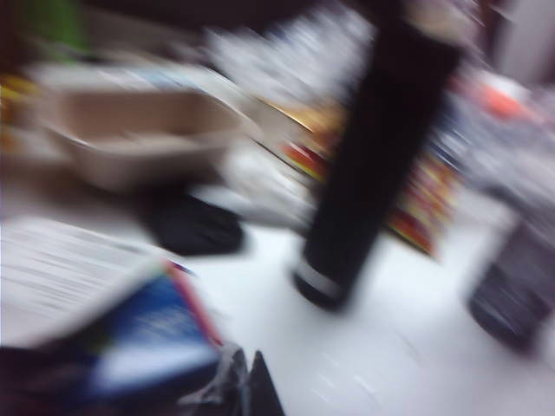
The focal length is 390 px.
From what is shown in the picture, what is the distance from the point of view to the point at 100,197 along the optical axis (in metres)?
0.341

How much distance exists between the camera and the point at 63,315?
0.585 feet

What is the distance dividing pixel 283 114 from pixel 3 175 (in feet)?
0.953

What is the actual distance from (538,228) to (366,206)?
0.516 feet

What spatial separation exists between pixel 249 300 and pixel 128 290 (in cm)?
9.3

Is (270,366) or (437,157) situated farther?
(437,157)

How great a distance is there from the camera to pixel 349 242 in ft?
0.927

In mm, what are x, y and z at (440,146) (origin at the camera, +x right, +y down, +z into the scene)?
(191, -76, 482)

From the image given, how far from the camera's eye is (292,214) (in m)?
0.386

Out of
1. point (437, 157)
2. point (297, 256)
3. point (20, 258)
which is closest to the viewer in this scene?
point (20, 258)

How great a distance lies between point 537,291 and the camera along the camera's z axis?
321 millimetres

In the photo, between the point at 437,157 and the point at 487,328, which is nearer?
the point at 487,328

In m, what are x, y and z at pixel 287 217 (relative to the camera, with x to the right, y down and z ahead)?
(0.003, 0.008, 0.385)

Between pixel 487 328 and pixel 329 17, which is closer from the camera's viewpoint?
pixel 487 328

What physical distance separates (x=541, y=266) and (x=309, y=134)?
26.6 cm

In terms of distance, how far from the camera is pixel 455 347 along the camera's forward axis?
0.326 meters

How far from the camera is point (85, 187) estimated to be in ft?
1.136

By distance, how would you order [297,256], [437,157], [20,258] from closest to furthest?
[20,258] → [297,256] → [437,157]

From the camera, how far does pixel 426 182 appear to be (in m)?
0.453

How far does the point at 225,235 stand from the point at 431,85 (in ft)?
0.647

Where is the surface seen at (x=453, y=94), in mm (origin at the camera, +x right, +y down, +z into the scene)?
(97, -67, 229)

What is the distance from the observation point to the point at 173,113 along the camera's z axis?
0.433 m
